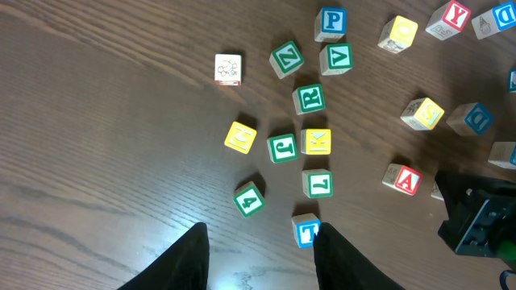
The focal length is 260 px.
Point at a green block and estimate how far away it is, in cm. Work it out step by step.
Pixel: (282, 146)
Endpoints: (268, 151), (296, 146)
Size in pixels = √((296 − 268)² + (151 − 146)²) = 28 px
Actual size ≈ 3.3 cm
Distance from the camera = focal length × actual size ÷ size in pixels = 260 × 3.3 ÷ 28 = 30.6 cm
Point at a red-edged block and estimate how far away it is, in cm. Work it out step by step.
Pixel: (401, 177)
Endpoints: (397, 190), (407, 167)
Size in pixels = √((407 − 397)² + (190 − 167)²) = 25 px
Actual size ≈ 3.1 cm
Distance from the camera = focal length × actual size ÷ size in pixels = 260 × 3.1 ÷ 25 = 32.2 cm
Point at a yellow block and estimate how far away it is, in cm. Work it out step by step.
Pixel: (239, 139)
Endpoints: (228, 132), (252, 143)
Size in pixels = √((252 − 228)² + (143 − 132)²) = 26 px
Actual size ≈ 3.1 cm
Distance from the camera = focal length × actual size ÷ size in pixels = 260 × 3.1 ÷ 26 = 31.0 cm
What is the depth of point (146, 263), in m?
0.33
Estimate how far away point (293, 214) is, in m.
0.34
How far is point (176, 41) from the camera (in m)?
0.33
